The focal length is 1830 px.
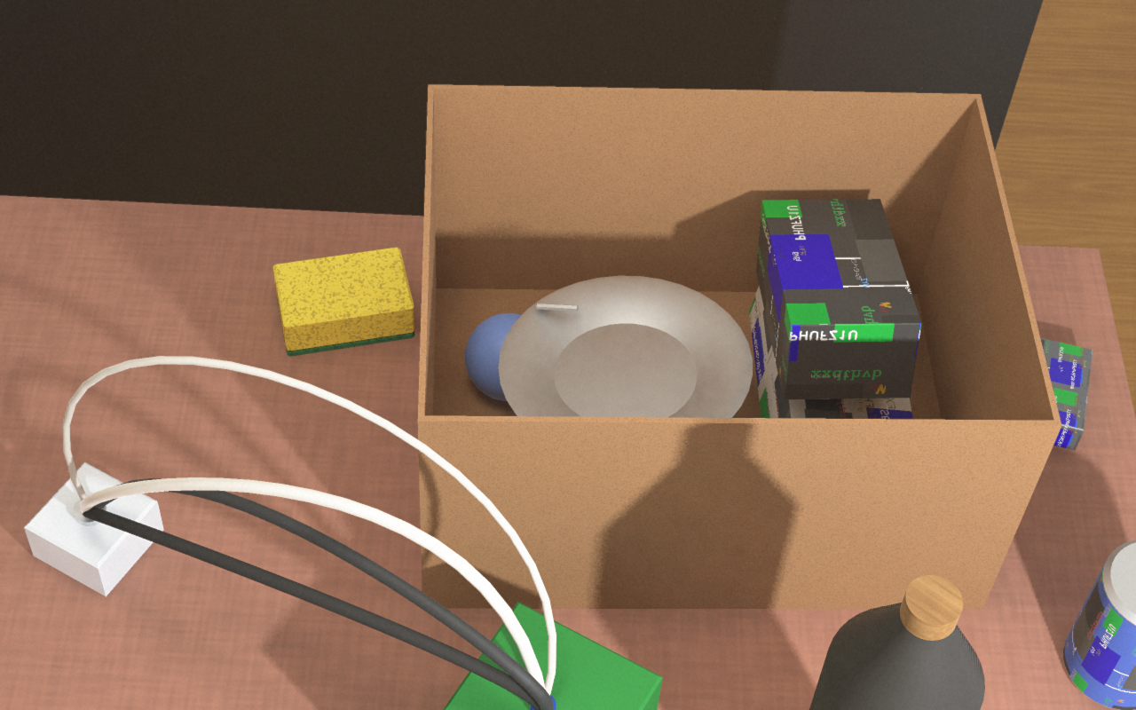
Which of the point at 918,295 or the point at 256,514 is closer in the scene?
the point at 256,514

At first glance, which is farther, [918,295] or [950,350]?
[918,295]

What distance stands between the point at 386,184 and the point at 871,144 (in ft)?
2.531

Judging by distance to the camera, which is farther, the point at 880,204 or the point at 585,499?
the point at 880,204

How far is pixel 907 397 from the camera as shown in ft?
4.213

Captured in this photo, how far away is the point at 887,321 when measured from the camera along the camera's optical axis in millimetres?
1248

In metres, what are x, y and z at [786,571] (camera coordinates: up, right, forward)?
(-0.149, 0.151, 1.263)

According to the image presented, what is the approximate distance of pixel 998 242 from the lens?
1264 millimetres

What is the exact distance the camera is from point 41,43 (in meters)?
1.855

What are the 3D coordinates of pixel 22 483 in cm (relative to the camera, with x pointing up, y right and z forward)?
(-9.4, -39.9, 133.8)

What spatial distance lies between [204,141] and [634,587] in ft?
2.950

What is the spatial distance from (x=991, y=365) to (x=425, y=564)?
1.369 feet

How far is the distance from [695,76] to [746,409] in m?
0.565

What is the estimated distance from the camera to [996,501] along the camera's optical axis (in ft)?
3.948

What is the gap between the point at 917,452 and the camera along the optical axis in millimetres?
1157

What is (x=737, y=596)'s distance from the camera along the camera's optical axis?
1288 millimetres

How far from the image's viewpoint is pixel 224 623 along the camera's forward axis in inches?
50.12
